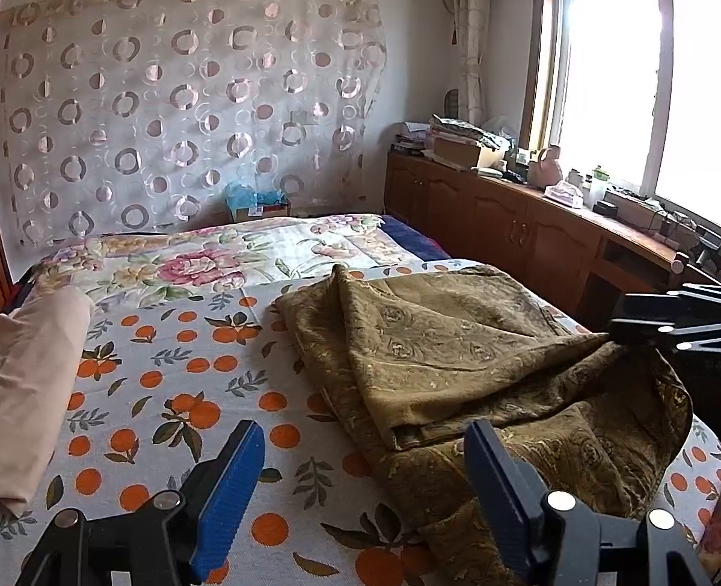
1. Give me the depth of point column 100, row 112.
1.38 meters.
2. depth from camera for point column 441, row 215
1.96 meters.
3. So which is further, point column 136, row 267 or point column 420, row 368?
Point column 136, row 267.
4. Tell me the distance from the camera to point column 406, row 69.
2.05 meters.
5. Under 0.6 meters from the camera, point column 177, row 239?
Nope.
6. Measure point column 441, row 215 to point column 177, row 239, straight line.
1.33 meters.
